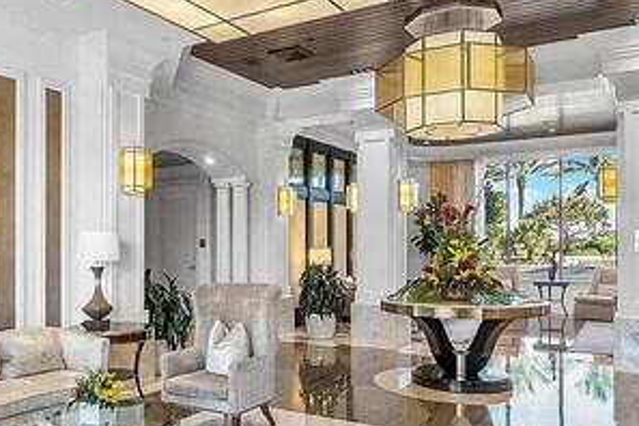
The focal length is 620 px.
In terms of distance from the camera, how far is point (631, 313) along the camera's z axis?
23.8ft

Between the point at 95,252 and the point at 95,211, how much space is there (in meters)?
0.74

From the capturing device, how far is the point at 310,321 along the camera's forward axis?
9.29m

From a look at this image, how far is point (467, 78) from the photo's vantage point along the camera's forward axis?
201 inches

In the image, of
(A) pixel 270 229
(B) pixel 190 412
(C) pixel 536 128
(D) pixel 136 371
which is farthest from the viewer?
(C) pixel 536 128

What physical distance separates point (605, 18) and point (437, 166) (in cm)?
792

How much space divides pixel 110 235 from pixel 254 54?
2881 millimetres

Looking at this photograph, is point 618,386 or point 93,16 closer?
point 93,16

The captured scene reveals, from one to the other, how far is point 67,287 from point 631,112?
6.21 metres

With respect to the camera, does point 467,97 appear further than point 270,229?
No

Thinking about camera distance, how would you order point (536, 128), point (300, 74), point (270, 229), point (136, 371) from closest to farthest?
point (136, 371) < point (300, 74) < point (270, 229) < point (536, 128)

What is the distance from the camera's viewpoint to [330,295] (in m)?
9.33

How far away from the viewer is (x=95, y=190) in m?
5.49

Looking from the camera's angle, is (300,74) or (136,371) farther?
(300,74)

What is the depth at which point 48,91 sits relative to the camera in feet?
17.5

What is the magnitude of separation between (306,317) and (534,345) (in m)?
3.19

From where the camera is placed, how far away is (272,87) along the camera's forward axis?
852 centimetres

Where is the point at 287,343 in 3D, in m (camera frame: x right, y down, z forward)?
(-0.49, 1.86, 8.75)

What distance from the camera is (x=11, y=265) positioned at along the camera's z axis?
192 inches

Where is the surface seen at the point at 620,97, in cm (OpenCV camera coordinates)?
(323, -122, 739)

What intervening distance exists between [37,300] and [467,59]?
401 centimetres

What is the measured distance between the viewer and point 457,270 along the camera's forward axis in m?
5.77

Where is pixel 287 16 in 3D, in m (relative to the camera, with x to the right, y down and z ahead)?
(-0.18, -0.97, 3.20)
